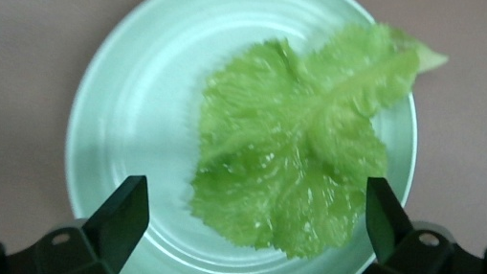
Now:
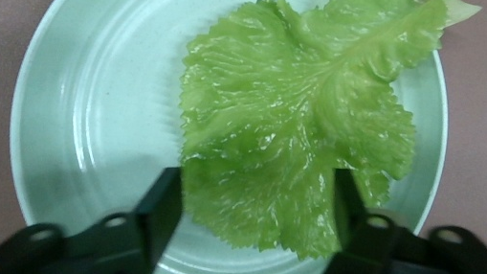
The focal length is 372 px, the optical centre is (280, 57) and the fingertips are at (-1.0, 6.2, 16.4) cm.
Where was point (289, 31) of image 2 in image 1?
[290, 68]
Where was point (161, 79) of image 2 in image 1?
[182, 104]
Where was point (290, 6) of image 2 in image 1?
[291, 48]
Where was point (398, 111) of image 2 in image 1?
[375, 142]
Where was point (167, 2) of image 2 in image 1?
[191, 42]
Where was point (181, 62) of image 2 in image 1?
[200, 93]
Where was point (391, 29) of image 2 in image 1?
[374, 73]
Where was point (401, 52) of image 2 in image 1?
[380, 93]
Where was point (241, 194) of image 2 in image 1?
[243, 202]
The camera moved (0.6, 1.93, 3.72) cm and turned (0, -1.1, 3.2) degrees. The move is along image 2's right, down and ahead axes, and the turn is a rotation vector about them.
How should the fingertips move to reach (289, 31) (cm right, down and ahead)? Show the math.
In image 1: (290, 68)
Lens distortion: small
Corrected for the turn = (290, 68) rotated by (0, 1.1, -3.2) degrees = (298, 67)
Disparity in y = 67 - 31 = 36 px
Pixels from centre = 67 - 57 = 10 px
Depth = (focal length * move down - pixels from centre * move ahead) / disparity = (372 * 1.93 - 10 * 3.72) / 36 = (717.96 - 37.2) / 36 = 680.76 / 36 = 18.9 cm
Right of the camera = (x - centre x) * depth / focal length = (289 - 280) * 18.9 / 372 = 0.5 cm
Down from the camera = (y - centre y) * depth / focal length = (31 - 57) * 18.9 / 372 = -1.3 cm
Offset = (right, down, depth) - fingertips = (0.5, -1.3, 18.9) - (-1.0, 6.2, 16.4) = (1.5, -7.5, 2.5) cm
Between the fingers? no
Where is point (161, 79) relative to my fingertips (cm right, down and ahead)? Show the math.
In image 1: (182, 104)
Lens distortion: small
Corrected for the turn = (182, 104) rotated by (0, 1.1, -3.2) degrees = (192, 109)
Disparity in x = 192 - 161 = 31 px
Pixels from centre = 192 - 280 = -88 px
Depth = (focal length * move right - pixels from centre * move ahead) / disparity = (372 * 0.6 - (-88) * 3.72) / 31 = (223.2 - (-327.36)) / 31 = 550.56 / 31 = 17.8 cm
Right of the camera = (x - centre x) * depth / focal length = (161 - 280) * 17.8 / 372 = -5.7 cm
Down from the camera = (y - centre y) * depth / focal length = (79 - 57) * 17.8 / 372 = 1.1 cm
Offset = (right, down, depth) - fingertips = (-5.7, 1.1, 17.8) - (-1.0, 6.2, 16.4) = (-4.7, -5.1, 1.4) cm
Between the fingers? no
